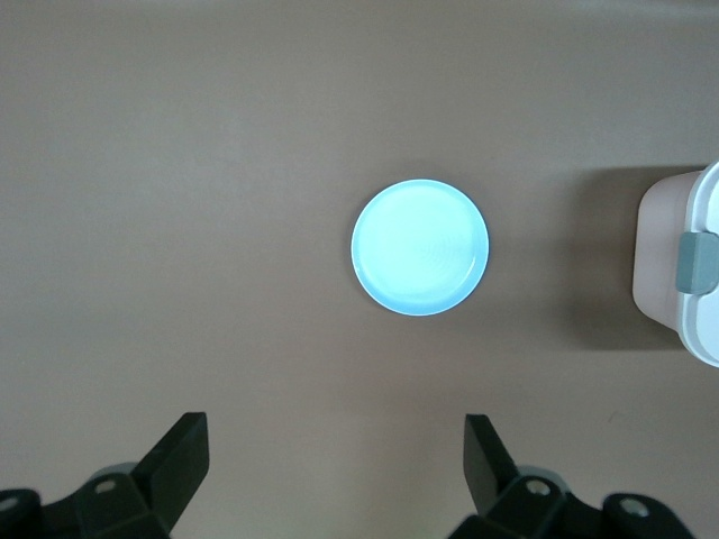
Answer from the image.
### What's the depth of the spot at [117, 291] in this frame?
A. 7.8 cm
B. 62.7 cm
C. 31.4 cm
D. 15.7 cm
B

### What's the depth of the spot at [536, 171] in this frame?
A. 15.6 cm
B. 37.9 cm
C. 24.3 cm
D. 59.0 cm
D

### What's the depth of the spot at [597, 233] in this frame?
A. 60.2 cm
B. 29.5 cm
A

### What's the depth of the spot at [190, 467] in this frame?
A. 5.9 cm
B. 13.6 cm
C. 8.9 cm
B

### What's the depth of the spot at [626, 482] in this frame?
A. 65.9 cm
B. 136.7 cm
A

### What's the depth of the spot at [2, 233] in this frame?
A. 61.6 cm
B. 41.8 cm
A

